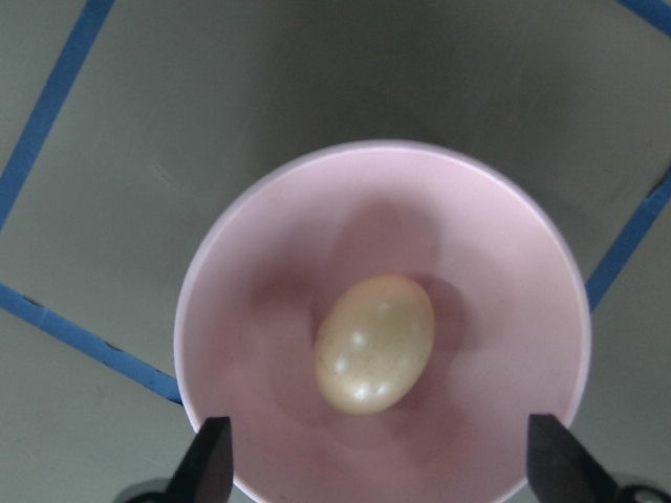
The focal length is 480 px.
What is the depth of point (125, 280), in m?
0.209
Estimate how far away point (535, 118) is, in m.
0.200
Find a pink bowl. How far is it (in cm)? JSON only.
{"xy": [352, 212], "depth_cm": 18.5}
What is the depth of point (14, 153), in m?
0.200
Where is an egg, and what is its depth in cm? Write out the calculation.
Position in the image: (373, 343)
Edge pixels: (374, 277), (374, 412)
Size in pixels = 412 - 277 = 135 px
True size ≈ 5.2 cm
Distance from the camera = focal length × true size / size in pixels = 480 × 5.2 / 135 = 18.5 cm
